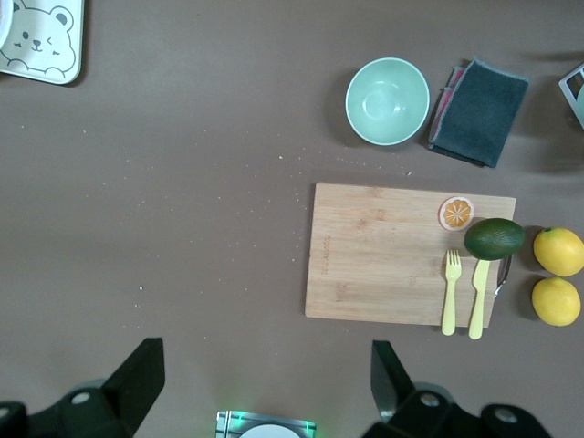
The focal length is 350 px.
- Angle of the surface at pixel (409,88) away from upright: 39°
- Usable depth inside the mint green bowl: 39 mm
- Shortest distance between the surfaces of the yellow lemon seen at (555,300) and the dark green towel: 213 mm
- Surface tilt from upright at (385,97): 77°
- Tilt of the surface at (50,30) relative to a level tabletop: 3°
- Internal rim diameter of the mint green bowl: 108 mm
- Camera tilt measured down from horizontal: 77°
